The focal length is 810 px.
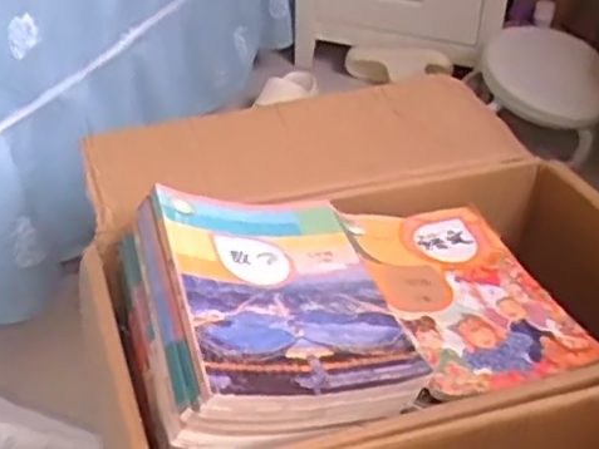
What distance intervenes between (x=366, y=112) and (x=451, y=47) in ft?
2.573

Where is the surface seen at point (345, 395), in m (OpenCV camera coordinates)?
(0.036, 0.132, 0.627)

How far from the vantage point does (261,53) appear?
1707mm

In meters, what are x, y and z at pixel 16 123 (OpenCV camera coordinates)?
(-0.344, -0.123, 0.999)

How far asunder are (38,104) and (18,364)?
1.089ft

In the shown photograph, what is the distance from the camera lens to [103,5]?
3.633 ft

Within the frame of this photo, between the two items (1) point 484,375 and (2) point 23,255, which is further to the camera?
(2) point 23,255

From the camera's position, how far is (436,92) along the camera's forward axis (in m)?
0.994

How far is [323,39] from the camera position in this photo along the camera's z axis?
1.846 meters

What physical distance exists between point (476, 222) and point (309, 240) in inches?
8.40

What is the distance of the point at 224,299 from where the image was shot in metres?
0.680

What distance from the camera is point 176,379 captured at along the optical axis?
0.618 meters

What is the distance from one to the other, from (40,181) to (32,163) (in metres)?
0.027

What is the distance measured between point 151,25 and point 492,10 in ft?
2.507

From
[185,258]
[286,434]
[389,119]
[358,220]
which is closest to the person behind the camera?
[286,434]

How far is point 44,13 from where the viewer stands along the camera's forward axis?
99.5 cm

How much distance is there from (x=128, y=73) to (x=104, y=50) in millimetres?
74

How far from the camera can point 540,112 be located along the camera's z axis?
136.4cm

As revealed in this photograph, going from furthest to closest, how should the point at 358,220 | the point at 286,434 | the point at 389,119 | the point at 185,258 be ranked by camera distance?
the point at 389,119 → the point at 358,220 → the point at 185,258 → the point at 286,434

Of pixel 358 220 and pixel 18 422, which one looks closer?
pixel 358 220

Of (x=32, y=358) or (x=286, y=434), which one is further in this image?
(x=32, y=358)

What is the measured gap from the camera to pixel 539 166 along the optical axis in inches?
34.76

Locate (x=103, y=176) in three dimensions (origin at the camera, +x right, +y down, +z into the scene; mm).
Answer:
(-209, -52, 872)
